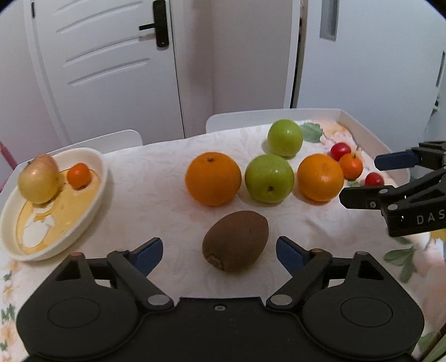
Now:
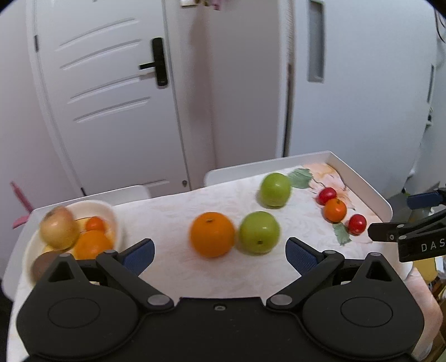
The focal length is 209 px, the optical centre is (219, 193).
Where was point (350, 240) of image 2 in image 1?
hidden
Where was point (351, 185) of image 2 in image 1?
[364, 144]
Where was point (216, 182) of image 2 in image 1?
[217, 129]
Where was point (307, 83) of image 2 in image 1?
[319, 40]
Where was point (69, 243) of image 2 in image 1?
[50, 196]
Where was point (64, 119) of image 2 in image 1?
[59, 83]
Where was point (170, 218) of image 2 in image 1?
[164, 164]
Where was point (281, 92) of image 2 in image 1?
[291, 44]
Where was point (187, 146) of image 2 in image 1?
[186, 109]
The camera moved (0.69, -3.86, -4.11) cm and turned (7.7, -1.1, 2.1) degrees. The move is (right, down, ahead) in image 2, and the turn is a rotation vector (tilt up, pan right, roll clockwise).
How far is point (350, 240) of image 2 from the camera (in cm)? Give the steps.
Match in image 1: hidden, so can't triangulate
Estimated depth ≈ 26.3 cm
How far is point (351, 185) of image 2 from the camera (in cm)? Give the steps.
Match in image 1: (364, 144)
Lens distortion: too large to triangulate
Estimated depth ≈ 34.7 cm
